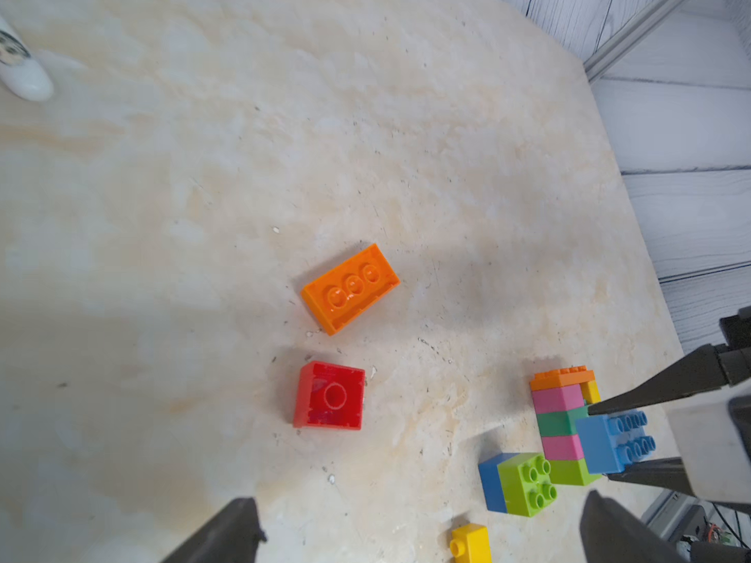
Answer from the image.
Q: If the next step is grabbing the orange brick at (340, 295), which way, left or right in the camera image, should the gripper head?
(A) left
(B) right
A: A
Q: Would a person facing the camera see the orange brick at (340, 295) to the right of the blue brick at (614, 441)?
(A) yes
(B) no
A: A
Q: Using pixel coordinates with the origin at the top-left corner, does the blue brick at (614, 441) have a smaller x value than the small red lego brick at (330, 385)?
(A) yes
(B) no
A: B
